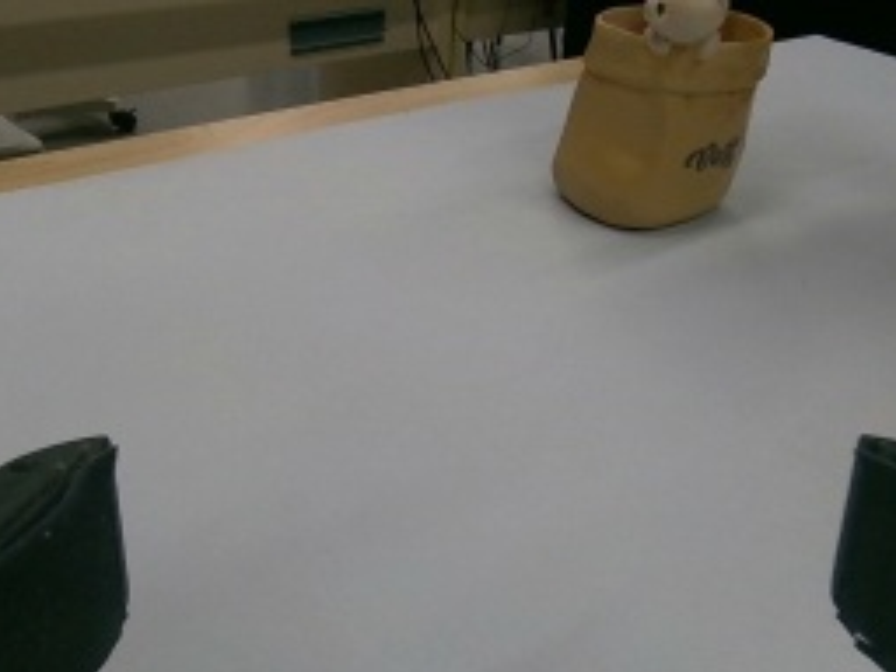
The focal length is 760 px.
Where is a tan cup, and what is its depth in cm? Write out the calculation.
Pixel: (659, 106)
Edge pixels: (577, 91), (742, 138)
Apparent size = √((742 - 577)² + (138 - 91)²) = 172 px
Actual size ≈ 7.4 cm
Depth = focal length × actual size / apparent size = 760 × 7.4 / 172 = 32.7 cm
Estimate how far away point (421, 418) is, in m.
0.239
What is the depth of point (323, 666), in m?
0.172
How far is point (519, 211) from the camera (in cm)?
35.4
